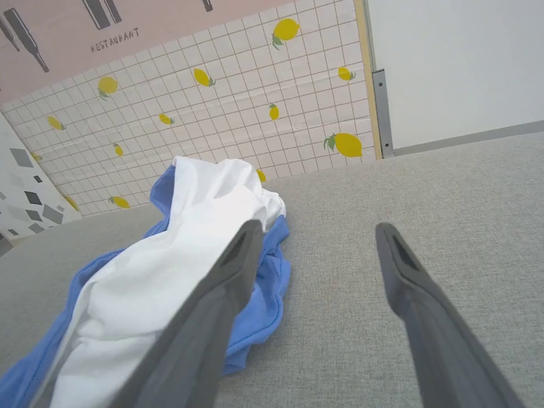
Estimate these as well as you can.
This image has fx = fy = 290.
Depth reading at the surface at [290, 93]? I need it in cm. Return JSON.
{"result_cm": 84.2}

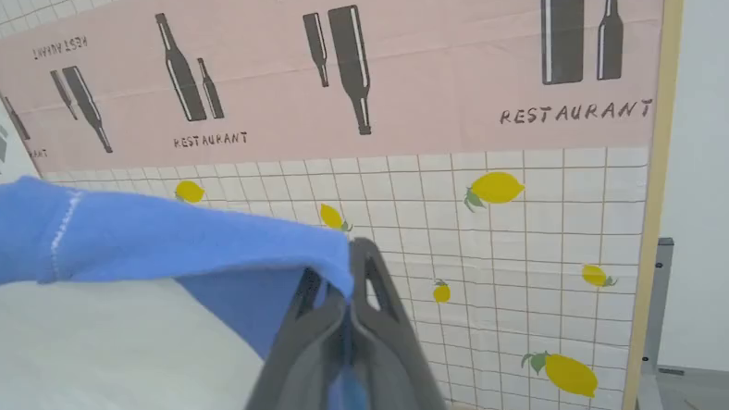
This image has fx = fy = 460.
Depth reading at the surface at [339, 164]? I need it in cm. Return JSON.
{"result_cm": 74.8}

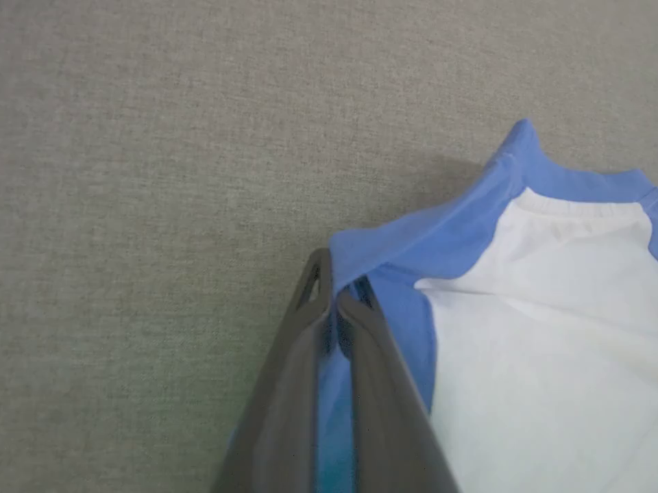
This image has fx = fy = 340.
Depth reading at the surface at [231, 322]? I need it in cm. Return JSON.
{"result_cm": 13.1}

